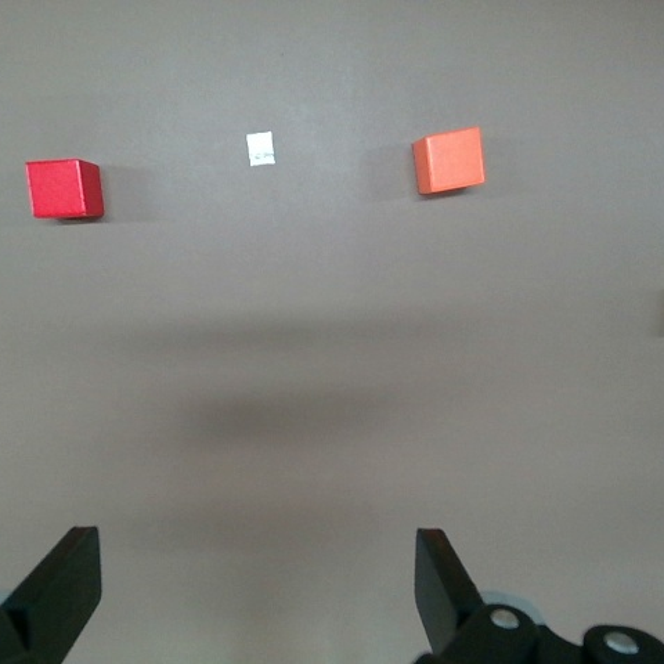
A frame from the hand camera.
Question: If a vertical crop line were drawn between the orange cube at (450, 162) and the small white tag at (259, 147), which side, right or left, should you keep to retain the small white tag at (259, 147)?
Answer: left

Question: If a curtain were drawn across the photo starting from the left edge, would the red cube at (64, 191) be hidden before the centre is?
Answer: yes

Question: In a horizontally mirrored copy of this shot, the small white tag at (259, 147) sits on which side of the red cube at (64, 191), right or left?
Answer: left

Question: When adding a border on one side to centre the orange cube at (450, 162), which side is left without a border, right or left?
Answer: left

